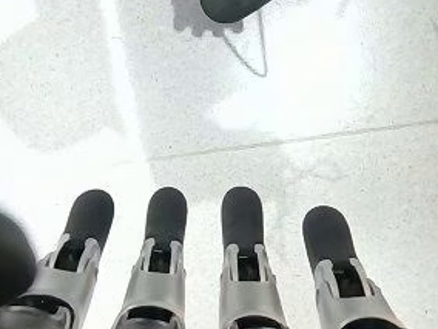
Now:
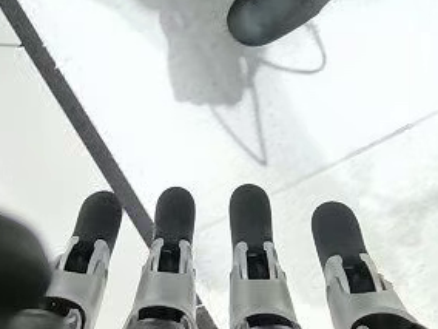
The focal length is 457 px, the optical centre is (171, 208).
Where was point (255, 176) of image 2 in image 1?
[75, 153]
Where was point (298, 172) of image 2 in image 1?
[111, 161]
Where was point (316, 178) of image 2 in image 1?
[124, 171]
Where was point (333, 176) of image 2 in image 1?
[137, 175]
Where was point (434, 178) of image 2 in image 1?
[210, 201]
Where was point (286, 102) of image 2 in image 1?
[114, 100]
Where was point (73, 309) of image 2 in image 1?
on the gripper
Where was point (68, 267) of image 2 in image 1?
on the gripper
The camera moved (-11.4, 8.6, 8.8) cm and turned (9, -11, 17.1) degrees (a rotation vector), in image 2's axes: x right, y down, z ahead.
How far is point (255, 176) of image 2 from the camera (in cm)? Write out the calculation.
In image 1: (75, 153)
Lens distortion: small
Without the rotation = (75, 153) rotated by (-9, 11, -17.1) degrees = (162, 242)
Parallax in x = 162 - 255 = -93 px
Pixels from centre = 162 - 171 = -9 px
Depth = (focal length * move right - pixels from centre * move ahead) / parallax = (457 * (-11.4) - (-9) * 8.8) / (-93) = (-5209.8 - (-79.2)) / (-93) = -5130.6 / (-93) = 55.2 cm
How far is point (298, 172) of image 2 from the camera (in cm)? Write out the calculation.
In image 1: (111, 161)
Lens distortion: small
Without the rotation = (111, 161) rotated by (-9, 11, -17.1) degrees = (198, 239)
Parallax in x = 198 - 298 = -100 px
Pixels from centre = 198 - 171 = 27 px
Depth = (focal length * move right - pixels from centre * move ahead) / parallax = (457 * (-11.4) - 27 * 8.8) / (-100) = (-5209.8 - 237.6) / (-100) = -5447.4 / (-100) = 54.5 cm
